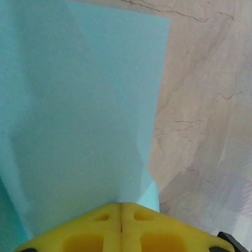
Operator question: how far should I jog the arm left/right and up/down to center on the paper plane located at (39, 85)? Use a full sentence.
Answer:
In the wrist camera view, aligning the jaws with the paper plane located at (39, 85) takes a move of 20 mm left and 49 mm up.
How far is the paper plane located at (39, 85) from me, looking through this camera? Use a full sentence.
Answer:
The paper plane located at (39, 85) appears at a camera distance of 68 mm.
